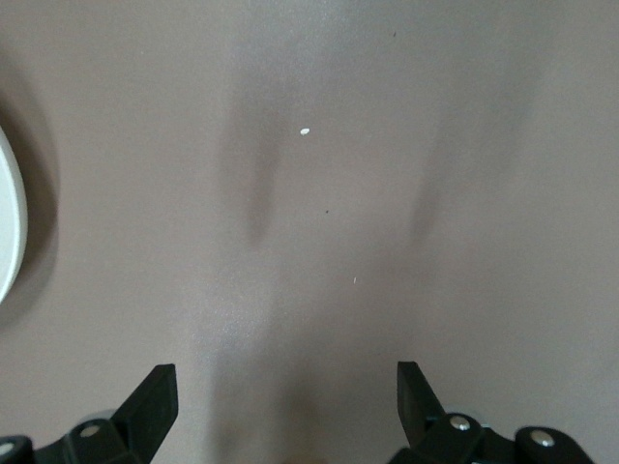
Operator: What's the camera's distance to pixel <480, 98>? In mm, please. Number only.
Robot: 201
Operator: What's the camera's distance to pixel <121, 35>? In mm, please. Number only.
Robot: 196
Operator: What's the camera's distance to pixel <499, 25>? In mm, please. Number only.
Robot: 191
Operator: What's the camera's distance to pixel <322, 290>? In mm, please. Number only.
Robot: 233
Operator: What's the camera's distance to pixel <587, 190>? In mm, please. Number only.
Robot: 213
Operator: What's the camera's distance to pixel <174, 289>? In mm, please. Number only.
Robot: 234
